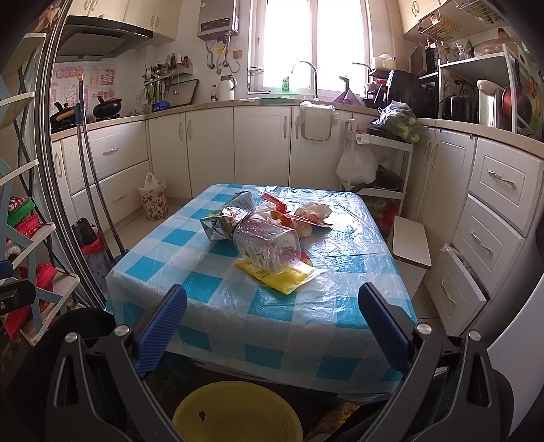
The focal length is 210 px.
Is pixel (393, 272) in excess of 20 centimeters from the lens?
[A] No
[B] Yes
B
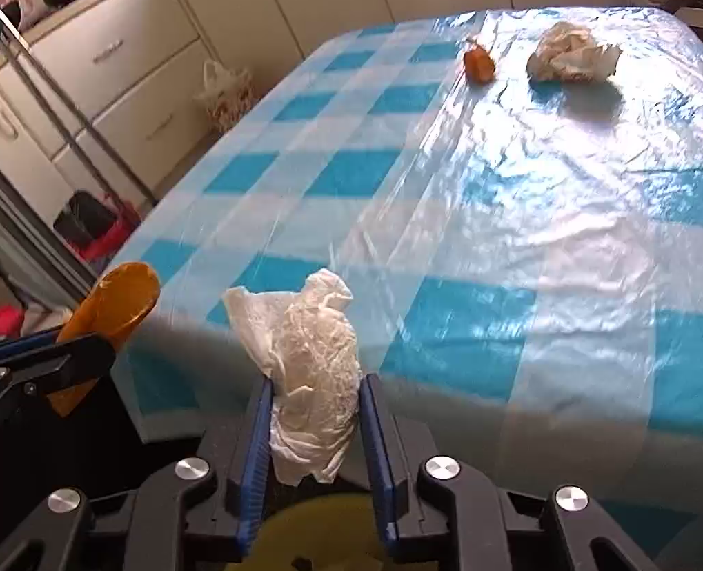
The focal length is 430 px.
Is pixel (656, 316) in excess of 22 centimeters from the lens?
[A] No
[B] Yes
A
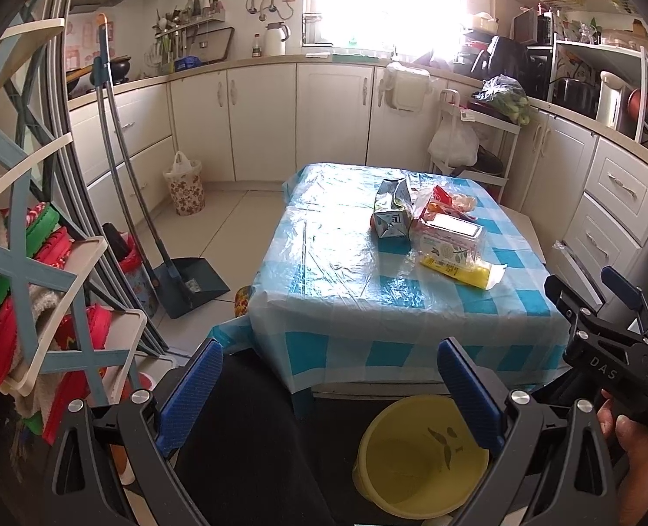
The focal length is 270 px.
Is pixel (313, 339) in excess of 50 centimeters from the lens?
[A] Yes
[B] No
B
